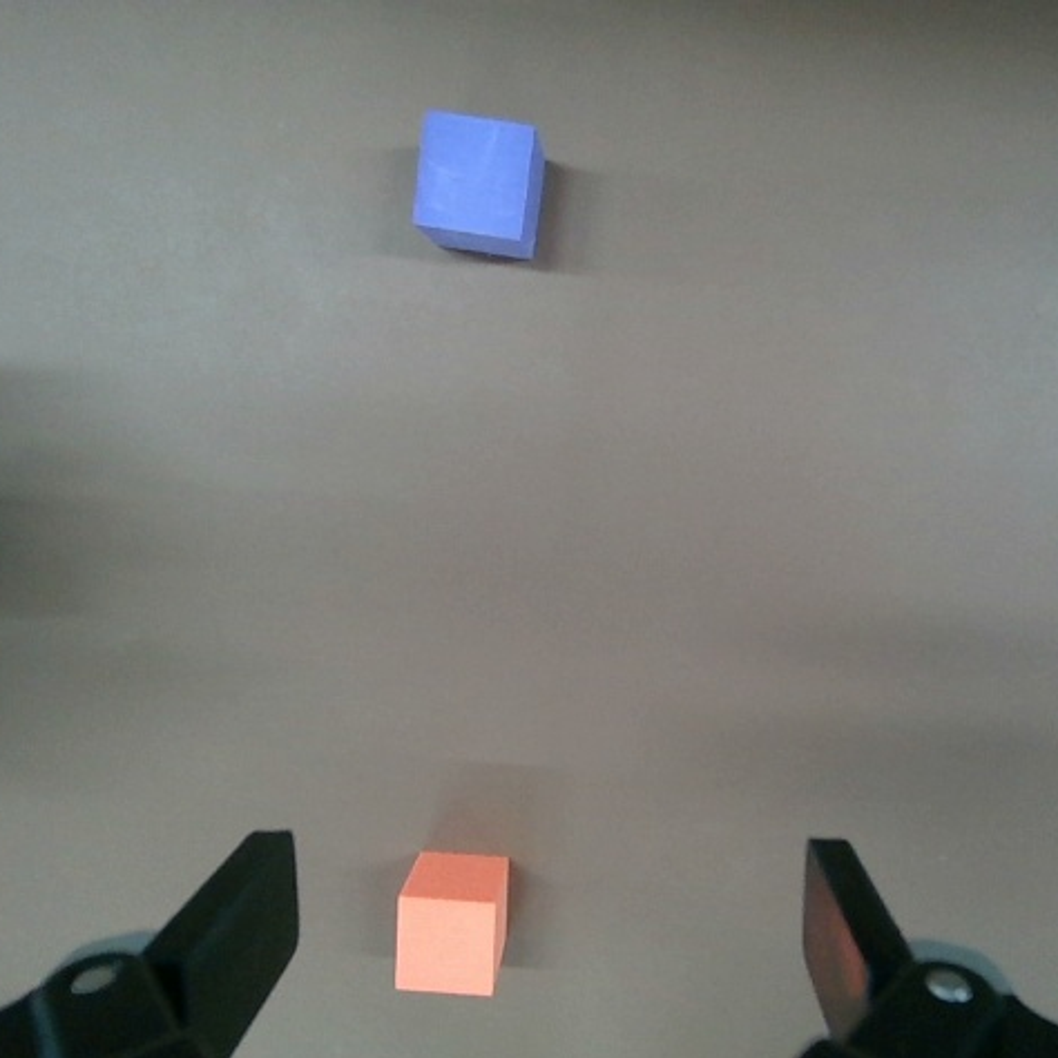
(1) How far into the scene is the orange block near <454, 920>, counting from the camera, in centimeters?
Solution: About 52.5cm.
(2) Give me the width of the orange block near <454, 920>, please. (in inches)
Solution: 2.7in
